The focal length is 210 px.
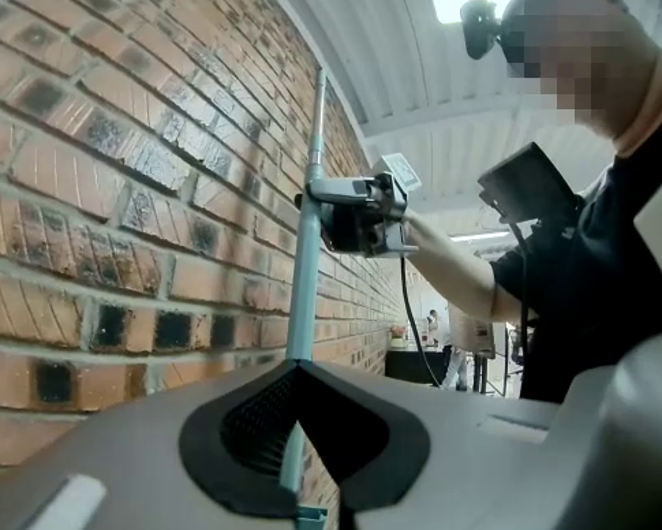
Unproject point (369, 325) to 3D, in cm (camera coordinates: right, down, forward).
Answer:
(20.1, 31.3, 105.3)

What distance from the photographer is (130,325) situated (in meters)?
0.142

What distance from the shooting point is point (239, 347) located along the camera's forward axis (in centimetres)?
27.7

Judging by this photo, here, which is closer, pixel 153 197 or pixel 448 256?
pixel 153 197

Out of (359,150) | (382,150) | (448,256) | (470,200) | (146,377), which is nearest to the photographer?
(146,377)

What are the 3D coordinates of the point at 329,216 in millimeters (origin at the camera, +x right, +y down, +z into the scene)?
(-1, -74, 309)

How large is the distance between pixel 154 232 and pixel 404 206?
0.321 m

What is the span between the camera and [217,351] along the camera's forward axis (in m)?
0.240

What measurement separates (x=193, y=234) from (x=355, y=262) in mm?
726

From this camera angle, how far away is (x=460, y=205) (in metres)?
2.756

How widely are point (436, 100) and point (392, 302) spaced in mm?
1872

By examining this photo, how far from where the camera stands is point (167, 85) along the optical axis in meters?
0.168

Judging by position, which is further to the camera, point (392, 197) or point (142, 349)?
point (392, 197)

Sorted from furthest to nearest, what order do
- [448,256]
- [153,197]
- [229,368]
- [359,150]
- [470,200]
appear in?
1. [470,200]
2. [359,150]
3. [448,256]
4. [229,368]
5. [153,197]

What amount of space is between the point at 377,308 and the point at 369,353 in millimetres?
320

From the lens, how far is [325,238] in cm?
31.6

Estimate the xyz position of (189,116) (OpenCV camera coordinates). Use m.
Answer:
(-0.194, -0.214, 0.208)

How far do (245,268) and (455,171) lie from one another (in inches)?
110.87

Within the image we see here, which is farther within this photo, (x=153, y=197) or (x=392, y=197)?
(x=392, y=197)

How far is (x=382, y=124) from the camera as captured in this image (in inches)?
64.27

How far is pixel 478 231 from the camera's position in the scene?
343.0cm

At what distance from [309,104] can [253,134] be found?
16.42 inches

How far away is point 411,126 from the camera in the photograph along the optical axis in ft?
5.057
